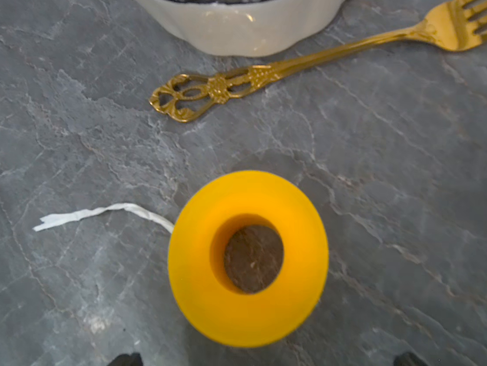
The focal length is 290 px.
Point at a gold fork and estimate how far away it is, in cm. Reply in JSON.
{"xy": [464, 20], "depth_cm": 14.1}
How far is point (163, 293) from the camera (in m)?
0.13
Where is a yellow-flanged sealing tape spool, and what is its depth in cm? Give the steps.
Pixel: (247, 198)
Edge pixels: (168, 258), (328, 258)
Span in the image = 328 - 168 = 160 px
Real span: about 5.7 cm
Depth = focal length * real span / span in the image = 290 * 5.7 / 160 = 10.3 cm
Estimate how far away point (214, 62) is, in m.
0.15
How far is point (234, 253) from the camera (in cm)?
12.8
